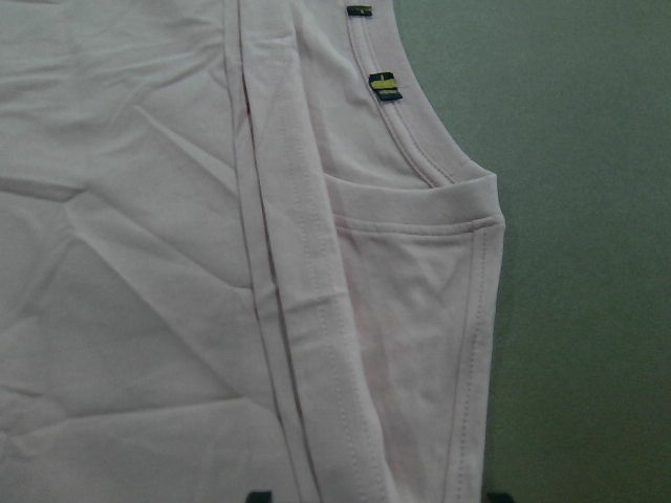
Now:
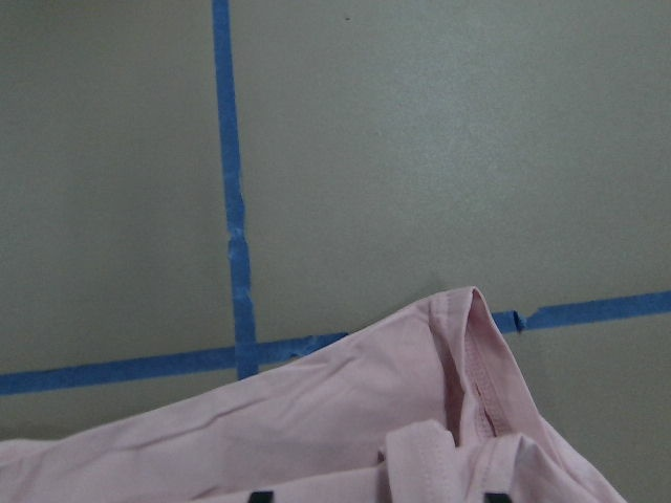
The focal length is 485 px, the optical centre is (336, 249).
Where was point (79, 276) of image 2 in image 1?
out of view
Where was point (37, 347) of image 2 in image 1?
out of view
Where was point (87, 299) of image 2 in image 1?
out of view
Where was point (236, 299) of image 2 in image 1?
out of view
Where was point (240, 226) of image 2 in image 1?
out of view
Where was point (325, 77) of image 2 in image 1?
out of view
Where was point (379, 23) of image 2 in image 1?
out of view
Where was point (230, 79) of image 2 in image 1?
out of view
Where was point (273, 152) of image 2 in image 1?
out of view
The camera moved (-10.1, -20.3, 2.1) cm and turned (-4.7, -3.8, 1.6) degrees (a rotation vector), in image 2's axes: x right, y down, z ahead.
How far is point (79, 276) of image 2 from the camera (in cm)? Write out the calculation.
Same point in image 1: out of view, so can't triangulate
Estimated depth ≈ 23.9 cm
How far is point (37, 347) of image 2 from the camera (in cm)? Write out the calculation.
Same point in image 1: out of view, so can't triangulate
Estimated depth ≈ 22.8 cm
